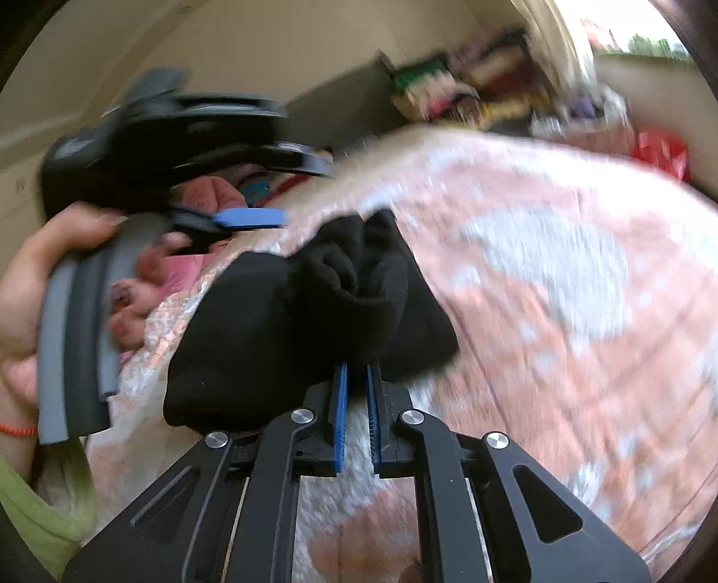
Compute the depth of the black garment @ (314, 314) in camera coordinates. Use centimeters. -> 12.2
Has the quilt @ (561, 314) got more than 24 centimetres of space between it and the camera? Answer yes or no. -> no
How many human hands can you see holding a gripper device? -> There is one hand holding a gripper device.
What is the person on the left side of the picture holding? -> A black and grey handheld gripper
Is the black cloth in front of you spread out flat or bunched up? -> Bunched up, partly folded
